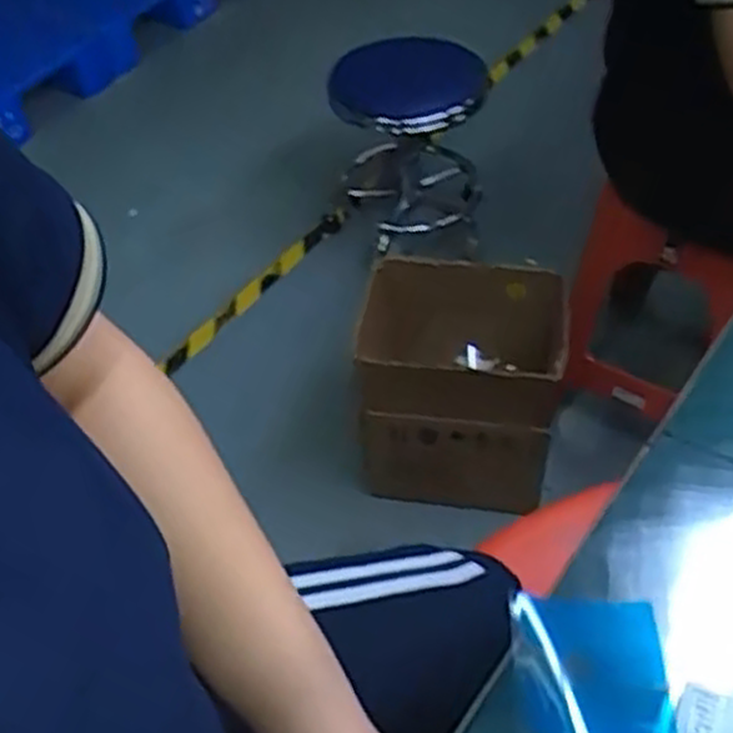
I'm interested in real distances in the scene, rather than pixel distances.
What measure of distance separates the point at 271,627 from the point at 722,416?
0.466 m

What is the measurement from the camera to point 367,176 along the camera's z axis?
6.615 feet

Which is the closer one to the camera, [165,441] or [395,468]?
[165,441]

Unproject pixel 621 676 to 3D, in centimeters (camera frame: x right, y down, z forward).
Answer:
(15.7, 19.1, 54.1)

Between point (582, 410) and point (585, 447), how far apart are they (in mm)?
71

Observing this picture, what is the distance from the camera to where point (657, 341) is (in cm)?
148.7

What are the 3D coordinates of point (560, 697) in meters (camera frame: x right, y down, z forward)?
(0.114, 0.195, 0.516)

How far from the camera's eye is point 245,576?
15.54 inches

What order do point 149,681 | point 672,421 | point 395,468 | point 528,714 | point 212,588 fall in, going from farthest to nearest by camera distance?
1. point 395,468
2. point 672,421
3. point 528,714
4. point 212,588
5. point 149,681

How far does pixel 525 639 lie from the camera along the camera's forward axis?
55.9 cm

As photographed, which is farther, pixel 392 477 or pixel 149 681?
pixel 392 477

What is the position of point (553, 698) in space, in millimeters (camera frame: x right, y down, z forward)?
(110, 196, 516)

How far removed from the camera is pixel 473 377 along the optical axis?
1.247m

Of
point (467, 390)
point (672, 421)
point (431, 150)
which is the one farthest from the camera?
point (431, 150)

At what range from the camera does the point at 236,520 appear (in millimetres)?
405

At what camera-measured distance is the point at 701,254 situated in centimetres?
123.3

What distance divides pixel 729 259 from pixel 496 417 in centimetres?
38.6

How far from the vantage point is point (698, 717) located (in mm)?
517

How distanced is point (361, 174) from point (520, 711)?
1661mm

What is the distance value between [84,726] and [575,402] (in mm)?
1378

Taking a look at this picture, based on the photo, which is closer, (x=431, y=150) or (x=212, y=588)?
(x=212, y=588)

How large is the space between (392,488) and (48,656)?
128.0cm

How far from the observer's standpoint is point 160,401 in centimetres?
41.6
